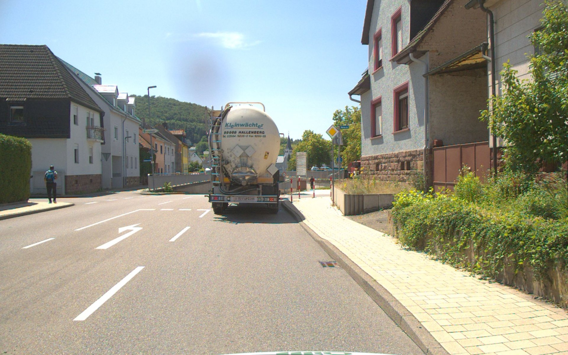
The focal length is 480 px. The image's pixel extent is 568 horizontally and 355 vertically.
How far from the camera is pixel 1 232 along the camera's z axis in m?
12.3

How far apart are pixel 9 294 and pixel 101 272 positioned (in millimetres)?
1501

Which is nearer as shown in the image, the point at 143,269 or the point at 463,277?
the point at 463,277

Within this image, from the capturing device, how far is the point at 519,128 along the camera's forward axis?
748 centimetres

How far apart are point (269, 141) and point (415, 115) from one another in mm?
5370

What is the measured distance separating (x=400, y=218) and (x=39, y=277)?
6.61 meters

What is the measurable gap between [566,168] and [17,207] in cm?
1929

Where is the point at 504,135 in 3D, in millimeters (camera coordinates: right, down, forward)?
(3549, -619, 7862)

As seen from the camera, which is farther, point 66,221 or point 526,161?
point 66,221

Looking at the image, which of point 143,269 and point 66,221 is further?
point 66,221

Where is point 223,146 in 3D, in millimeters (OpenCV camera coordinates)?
(-2173, -886, 15930)

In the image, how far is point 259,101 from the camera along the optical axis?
1653cm

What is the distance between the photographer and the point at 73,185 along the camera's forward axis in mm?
36430

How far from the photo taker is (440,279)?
20.4 feet

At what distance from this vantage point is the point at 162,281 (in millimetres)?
6872

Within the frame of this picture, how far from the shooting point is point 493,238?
627cm

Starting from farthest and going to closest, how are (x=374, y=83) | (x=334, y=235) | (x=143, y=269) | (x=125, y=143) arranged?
(x=125, y=143) > (x=374, y=83) > (x=334, y=235) > (x=143, y=269)

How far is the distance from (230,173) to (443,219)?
961 cm

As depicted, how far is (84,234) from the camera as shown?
39.4 feet

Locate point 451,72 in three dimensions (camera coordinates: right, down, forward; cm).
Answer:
(538, -322, 1577)

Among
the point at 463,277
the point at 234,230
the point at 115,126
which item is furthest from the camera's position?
the point at 115,126

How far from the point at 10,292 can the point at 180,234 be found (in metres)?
5.94

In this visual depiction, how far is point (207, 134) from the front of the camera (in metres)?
16.1
